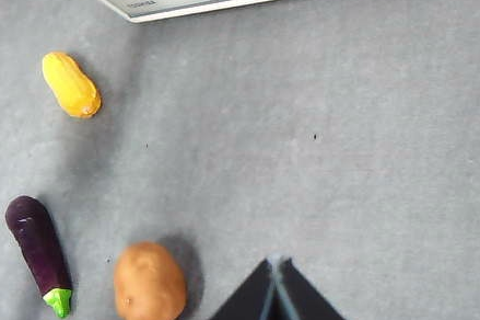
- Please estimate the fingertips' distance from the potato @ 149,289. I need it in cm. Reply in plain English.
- The separation between the fingertips and the potato @ 149,289 measures 34.5 cm.
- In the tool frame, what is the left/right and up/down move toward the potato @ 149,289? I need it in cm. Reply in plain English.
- The in-plane displacement from the gripper axis to the potato @ 149,289 amounts to 11.8 cm to the left and 18.7 cm down.
